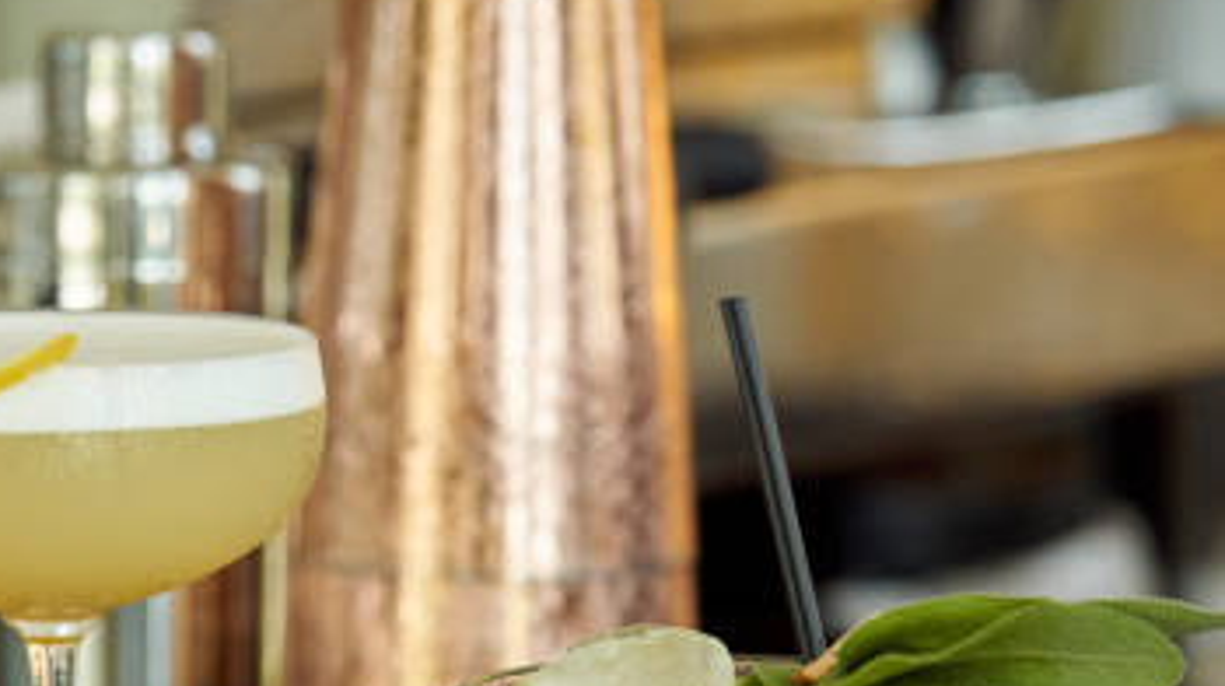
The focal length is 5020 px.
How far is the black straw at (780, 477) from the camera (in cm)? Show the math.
Edges: (732, 294), (815, 658)
Real span ≈ 6.7 cm
Span in the image = √((815 − 732)² + (658 − 294)²) = 373 px
Distance from the camera = focal length × real span / span in the image = 5020 × 6.7 / 373 = 90.2 cm
